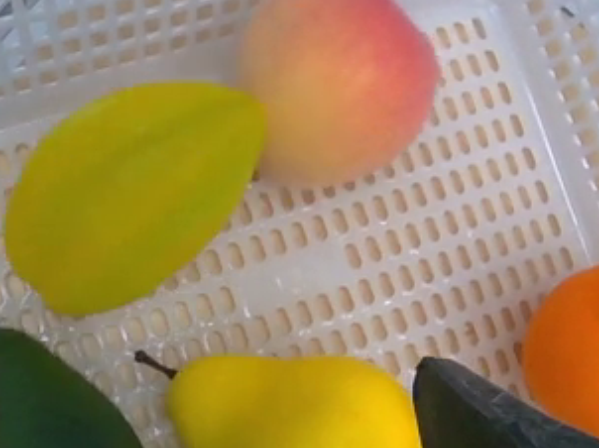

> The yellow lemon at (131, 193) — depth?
243 millimeters.
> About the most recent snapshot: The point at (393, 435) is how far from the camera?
245 millimeters.
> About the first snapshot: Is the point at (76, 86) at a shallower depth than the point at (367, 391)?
No.
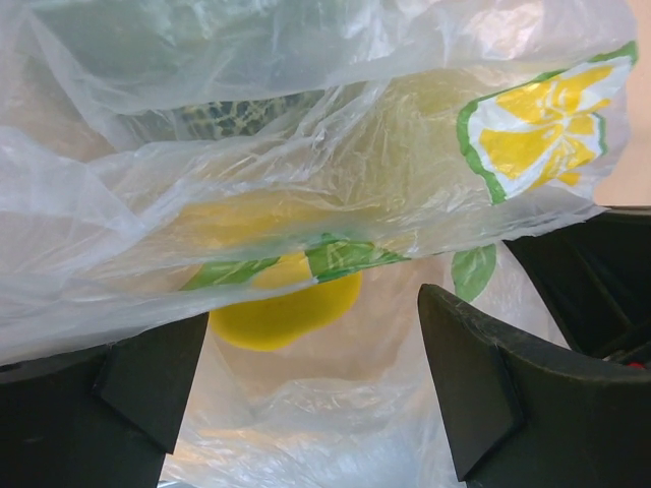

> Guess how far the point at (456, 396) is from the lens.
110 millimeters.
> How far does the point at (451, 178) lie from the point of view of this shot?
120 millimeters.
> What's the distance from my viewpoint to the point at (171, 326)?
117 millimeters.
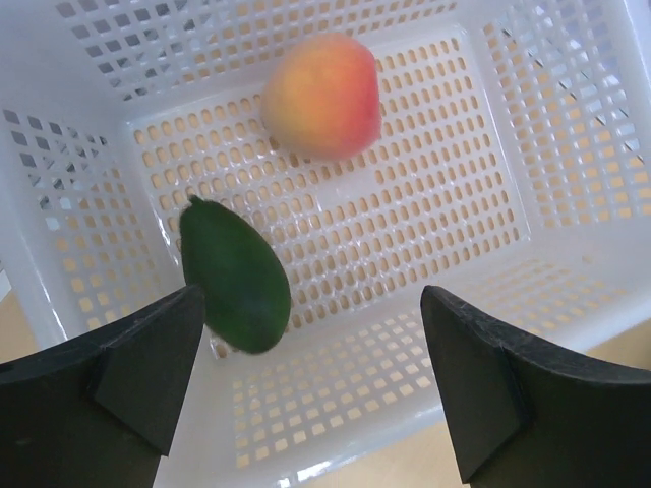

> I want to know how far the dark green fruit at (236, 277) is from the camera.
221 millimeters.
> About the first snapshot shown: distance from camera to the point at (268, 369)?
259 millimeters.
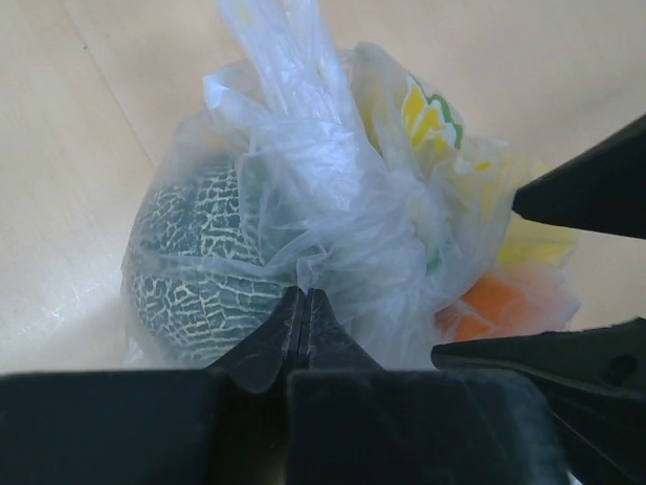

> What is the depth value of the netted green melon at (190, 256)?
155 millimeters.
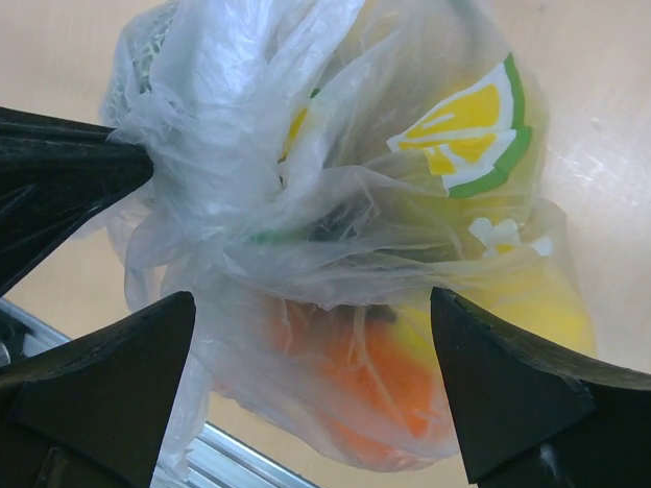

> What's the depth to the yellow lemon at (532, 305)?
198 millimeters.
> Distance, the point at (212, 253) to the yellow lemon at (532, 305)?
151 millimeters.
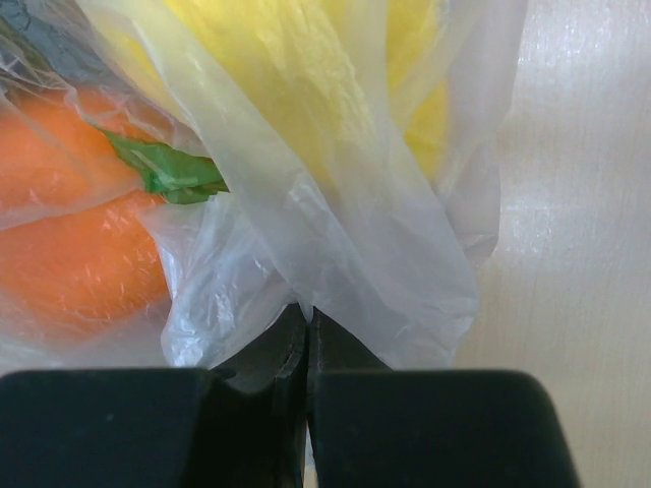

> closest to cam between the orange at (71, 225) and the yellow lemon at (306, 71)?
The yellow lemon.
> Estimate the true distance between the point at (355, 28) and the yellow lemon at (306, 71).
18 millimeters.
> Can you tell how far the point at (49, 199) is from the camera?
135 millimeters.
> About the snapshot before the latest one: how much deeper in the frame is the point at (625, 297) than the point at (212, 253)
71 millimeters.
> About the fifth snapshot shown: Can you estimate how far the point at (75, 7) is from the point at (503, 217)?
329 millimeters.
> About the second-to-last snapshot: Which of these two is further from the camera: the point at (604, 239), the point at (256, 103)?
The point at (604, 239).
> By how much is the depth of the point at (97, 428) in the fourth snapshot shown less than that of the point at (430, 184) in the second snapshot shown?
89 millimeters.
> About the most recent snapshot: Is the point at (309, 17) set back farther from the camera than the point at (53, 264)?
No.
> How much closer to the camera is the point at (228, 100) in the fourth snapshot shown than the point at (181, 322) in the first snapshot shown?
133 millimeters.
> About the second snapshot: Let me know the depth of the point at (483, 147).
119 millimeters.
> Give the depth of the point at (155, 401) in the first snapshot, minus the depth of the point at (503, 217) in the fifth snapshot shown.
106 millimeters.
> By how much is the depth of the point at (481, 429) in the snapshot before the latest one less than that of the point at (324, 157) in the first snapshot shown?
171 millimeters.
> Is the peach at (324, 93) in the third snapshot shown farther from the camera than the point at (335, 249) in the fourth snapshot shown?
Yes.
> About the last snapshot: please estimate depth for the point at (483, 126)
120 millimeters.
